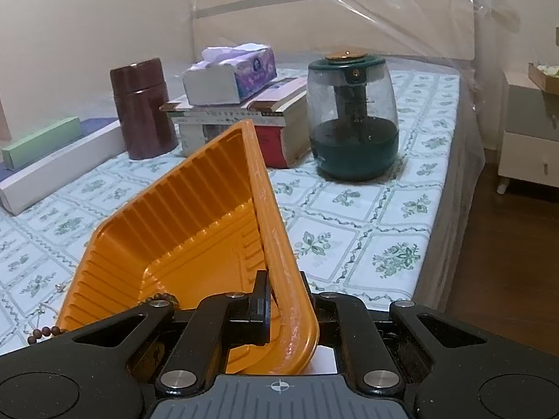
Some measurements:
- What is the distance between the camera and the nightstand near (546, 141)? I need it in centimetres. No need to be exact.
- Maybe 103 centimetres.
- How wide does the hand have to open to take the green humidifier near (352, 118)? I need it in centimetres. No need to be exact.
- roughly 12 centimetres
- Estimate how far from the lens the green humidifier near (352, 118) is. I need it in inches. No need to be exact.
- Looks like 16 inches.
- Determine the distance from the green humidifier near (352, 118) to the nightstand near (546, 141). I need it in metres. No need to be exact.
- The distance is about 1.12 metres.
